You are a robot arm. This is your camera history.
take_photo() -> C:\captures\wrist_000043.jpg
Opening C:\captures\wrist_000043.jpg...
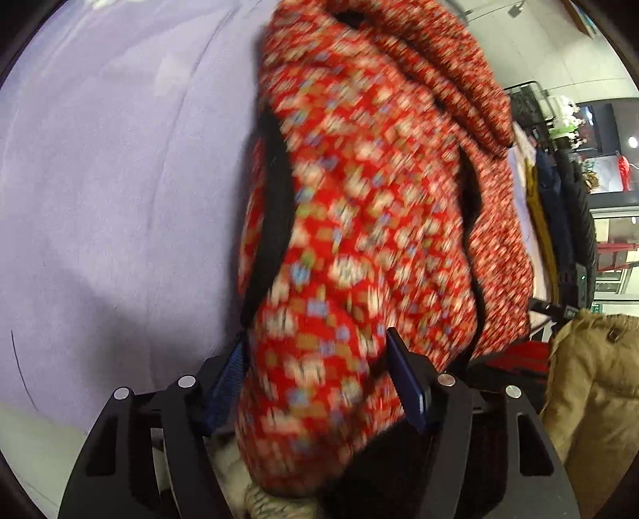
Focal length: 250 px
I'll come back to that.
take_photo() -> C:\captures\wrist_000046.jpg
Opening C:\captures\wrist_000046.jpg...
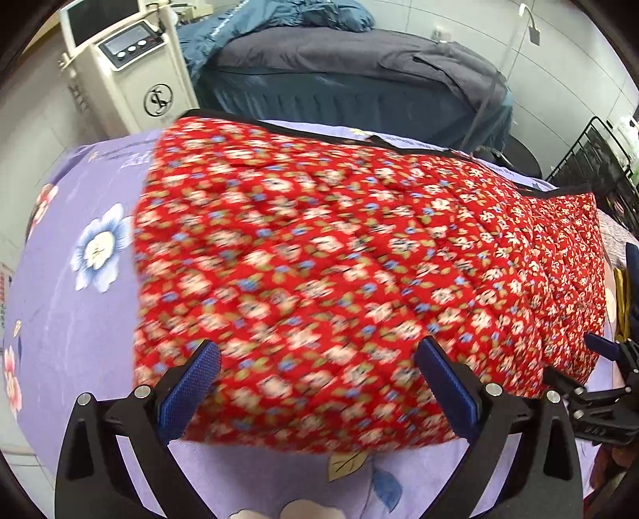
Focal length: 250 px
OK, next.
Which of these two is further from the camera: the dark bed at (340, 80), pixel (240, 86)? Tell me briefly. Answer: Pixel (240, 86) lies farther out.
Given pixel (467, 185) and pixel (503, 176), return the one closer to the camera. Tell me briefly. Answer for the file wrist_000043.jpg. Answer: Pixel (467, 185) is nearer.
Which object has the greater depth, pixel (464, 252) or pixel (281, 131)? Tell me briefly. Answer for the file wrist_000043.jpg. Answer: Looks like pixel (464, 252).
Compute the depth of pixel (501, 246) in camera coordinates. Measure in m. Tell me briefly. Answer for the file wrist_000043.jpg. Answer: About 0.283 m from the camera.
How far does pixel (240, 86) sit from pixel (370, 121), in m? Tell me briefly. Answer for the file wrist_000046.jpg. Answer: roughly 0.511 m
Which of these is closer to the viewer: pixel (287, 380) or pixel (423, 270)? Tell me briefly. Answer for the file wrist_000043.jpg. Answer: Should be pixel (287, 380).
